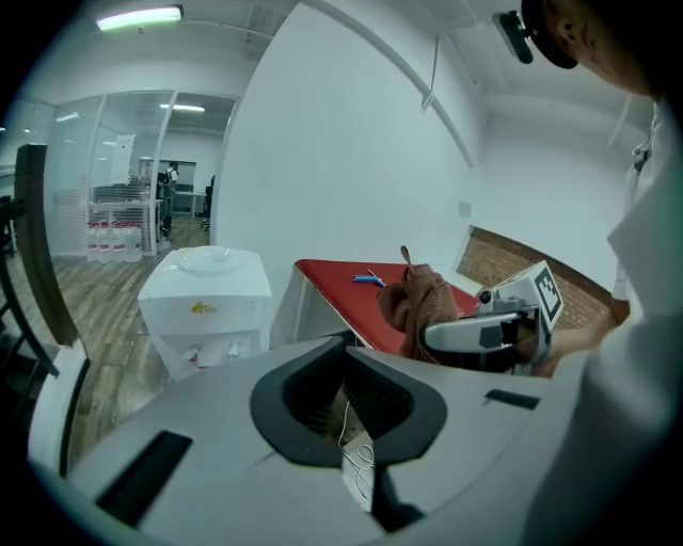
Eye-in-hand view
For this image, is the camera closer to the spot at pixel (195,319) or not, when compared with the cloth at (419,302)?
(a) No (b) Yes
a
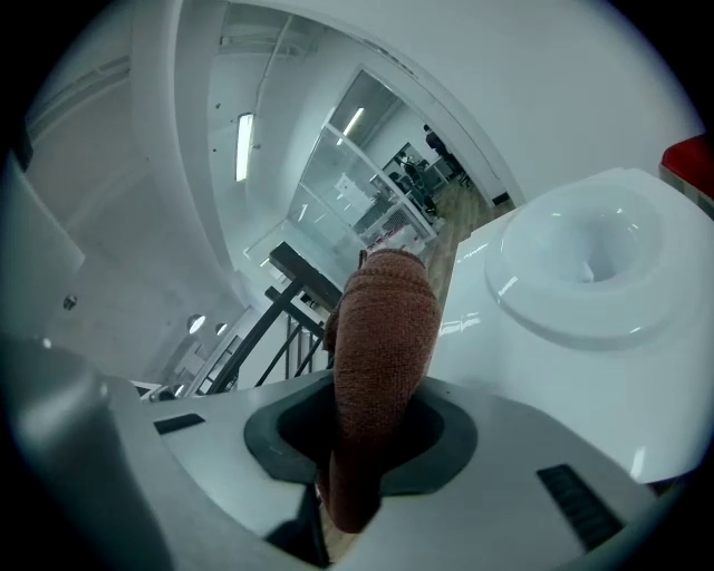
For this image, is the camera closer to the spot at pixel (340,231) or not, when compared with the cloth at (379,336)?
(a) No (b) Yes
a
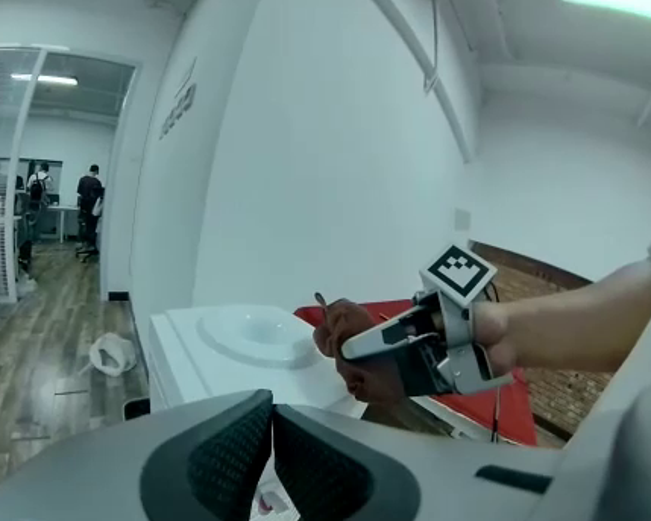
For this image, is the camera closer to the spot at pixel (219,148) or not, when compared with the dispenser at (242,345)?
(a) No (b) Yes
a
